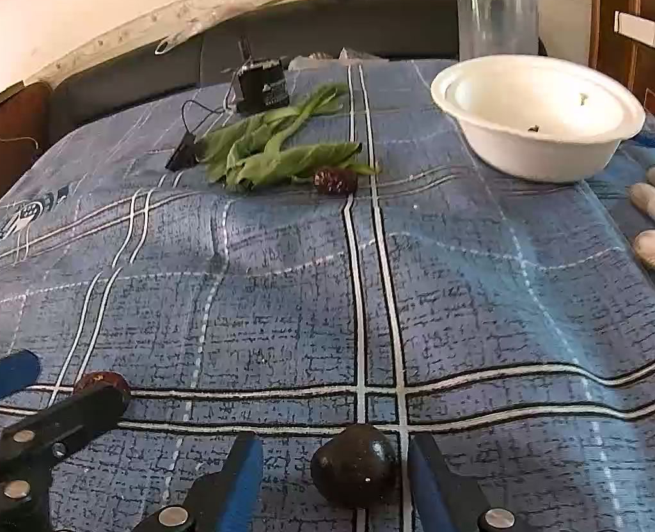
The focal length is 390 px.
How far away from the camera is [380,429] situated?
4.80 inches

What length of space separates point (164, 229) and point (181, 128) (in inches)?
9.40

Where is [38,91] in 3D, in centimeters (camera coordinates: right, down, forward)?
(-130.8, -89.0, 132.4)

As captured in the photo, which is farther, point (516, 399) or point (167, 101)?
point (167, 101)

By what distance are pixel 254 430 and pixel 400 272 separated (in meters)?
0.09

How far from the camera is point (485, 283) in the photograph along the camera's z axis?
0.511ft

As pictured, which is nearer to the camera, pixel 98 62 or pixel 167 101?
pixel 167 101

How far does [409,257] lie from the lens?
0.553 feet

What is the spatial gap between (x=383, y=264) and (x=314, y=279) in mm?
33

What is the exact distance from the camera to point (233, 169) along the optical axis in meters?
0.27

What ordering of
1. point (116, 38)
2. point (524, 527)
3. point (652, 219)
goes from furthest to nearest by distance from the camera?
1. point (116, 38)
2. point (652, 219)
3. point (524, 527)

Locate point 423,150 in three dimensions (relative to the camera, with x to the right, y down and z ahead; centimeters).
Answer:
(6.7, -8.4, 26.7)

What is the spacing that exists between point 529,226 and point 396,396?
0.406ft

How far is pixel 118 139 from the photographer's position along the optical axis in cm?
46.4

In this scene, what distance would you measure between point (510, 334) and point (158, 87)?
1.40 m

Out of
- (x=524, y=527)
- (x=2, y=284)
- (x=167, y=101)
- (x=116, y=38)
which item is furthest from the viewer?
(x=116, y=38)

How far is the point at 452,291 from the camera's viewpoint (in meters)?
0.15

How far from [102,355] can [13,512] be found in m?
0.12

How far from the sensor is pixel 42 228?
302 millimetres

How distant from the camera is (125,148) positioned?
1.384ft

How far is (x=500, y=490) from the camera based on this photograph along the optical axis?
0.10 m

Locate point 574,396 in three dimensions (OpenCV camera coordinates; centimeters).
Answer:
(8.5, 4.1, 11.0)

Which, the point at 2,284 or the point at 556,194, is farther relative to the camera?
the point at 2,284
